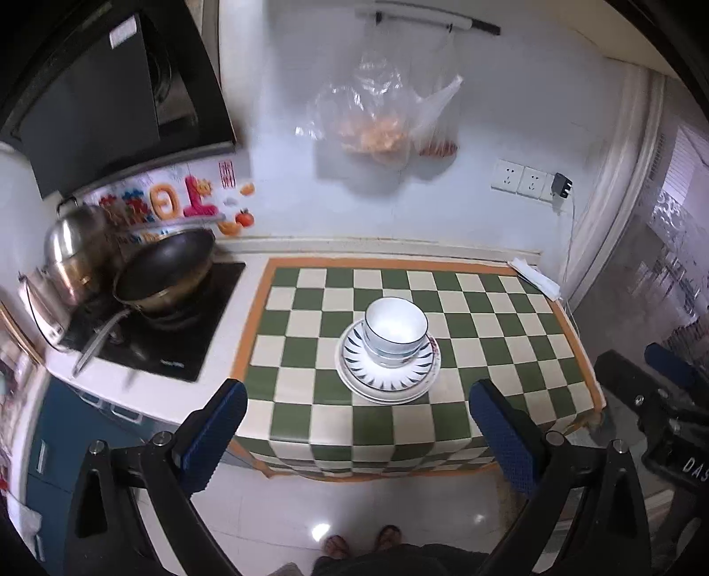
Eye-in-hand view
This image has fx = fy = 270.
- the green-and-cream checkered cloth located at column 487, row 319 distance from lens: 64.1 cm
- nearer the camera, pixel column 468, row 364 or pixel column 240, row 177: pixel column 468, row 364
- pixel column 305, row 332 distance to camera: 59.8 cm
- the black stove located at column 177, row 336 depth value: 55.9 cm
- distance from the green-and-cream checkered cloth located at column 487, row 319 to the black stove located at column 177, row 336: 78.2 cm
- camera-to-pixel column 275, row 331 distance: 59.5 cm
